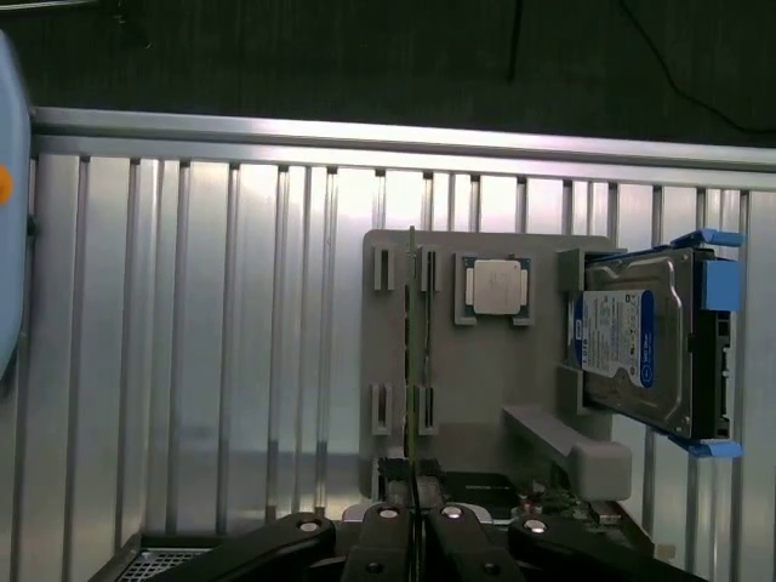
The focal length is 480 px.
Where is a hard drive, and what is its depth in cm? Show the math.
Location: (650, 315)
Endpoints: (645, 422), (659, 248)
Apparent size = √((659 − 645)² + (422 − 248)²) = 175 px
Real size ≈ 10.3 cm
Distance = focal length × real size ÷ apparent size = 480 × 10.3 ÷ 175 = 28.3 cm
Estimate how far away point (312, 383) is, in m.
0.39
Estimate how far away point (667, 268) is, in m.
0.26
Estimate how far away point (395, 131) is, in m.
0.40
